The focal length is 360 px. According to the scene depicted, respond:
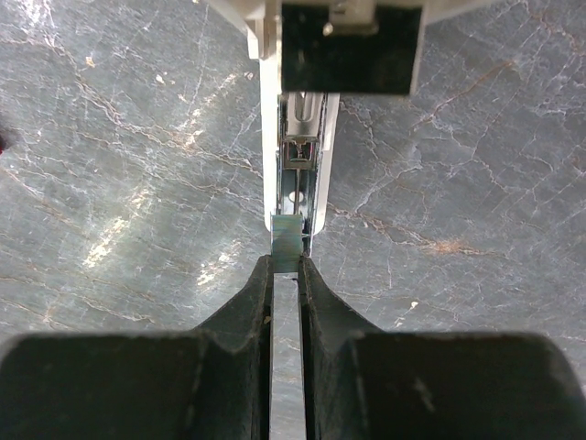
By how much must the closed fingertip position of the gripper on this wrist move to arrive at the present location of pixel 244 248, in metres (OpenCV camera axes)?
(-0.025, -0.002, 0.054)

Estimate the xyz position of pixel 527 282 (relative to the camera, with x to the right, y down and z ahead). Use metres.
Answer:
(0.152, 0.040, 0.228)

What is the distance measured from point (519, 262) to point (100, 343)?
0.784 ft

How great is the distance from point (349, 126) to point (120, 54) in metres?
0.09

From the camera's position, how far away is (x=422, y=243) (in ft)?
0.66

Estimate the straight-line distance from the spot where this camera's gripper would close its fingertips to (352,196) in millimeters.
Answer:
54

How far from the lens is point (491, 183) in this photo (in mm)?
175

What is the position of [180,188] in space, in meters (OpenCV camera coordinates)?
(-0.054, -0.016, 0.174)

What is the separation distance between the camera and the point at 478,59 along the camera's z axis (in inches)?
5.30

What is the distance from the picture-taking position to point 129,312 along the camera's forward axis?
24.5 cm

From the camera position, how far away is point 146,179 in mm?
171

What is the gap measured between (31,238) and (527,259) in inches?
11.30

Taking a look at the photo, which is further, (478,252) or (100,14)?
(478,252)

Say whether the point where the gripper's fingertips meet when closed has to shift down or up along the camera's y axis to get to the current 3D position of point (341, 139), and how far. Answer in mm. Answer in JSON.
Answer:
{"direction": "up", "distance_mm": 54}

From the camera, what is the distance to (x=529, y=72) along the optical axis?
0.454ft

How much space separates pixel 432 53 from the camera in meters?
0.13

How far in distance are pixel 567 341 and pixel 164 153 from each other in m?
0.32

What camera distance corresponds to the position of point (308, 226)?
0.15 m

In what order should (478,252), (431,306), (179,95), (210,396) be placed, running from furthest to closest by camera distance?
1. (431,306)
2. (478,252)
3. (179,95)
4. (210,396)

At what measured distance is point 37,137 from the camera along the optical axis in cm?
15.5

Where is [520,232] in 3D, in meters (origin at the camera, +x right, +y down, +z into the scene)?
(0.127, 0.007, 0.197)

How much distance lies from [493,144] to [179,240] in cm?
16.4

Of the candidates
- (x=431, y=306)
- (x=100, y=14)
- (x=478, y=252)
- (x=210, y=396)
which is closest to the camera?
(x=210, y=396)

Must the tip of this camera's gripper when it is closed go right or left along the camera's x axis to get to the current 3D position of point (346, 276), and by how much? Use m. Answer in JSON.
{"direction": "right", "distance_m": 0.036}

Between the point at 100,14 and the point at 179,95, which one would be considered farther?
the point at 179,95

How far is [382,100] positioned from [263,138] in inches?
1.99
